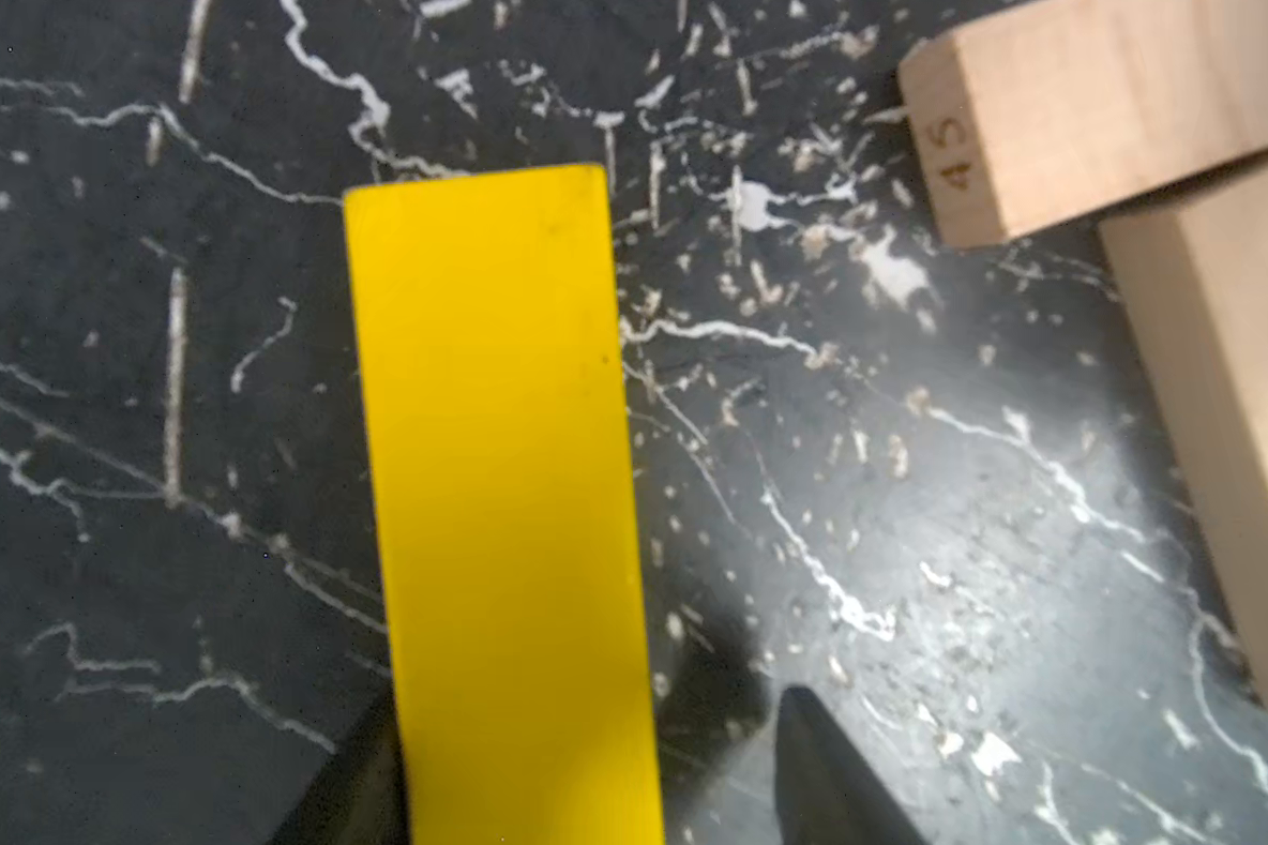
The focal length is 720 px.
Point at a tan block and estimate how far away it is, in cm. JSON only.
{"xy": [1210, 39], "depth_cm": 8.7}
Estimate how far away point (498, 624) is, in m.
0.075
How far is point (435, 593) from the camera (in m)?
0.074
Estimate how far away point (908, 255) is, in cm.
9.9
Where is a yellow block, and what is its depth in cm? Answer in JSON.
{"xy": [503, 472], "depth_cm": 7.4}
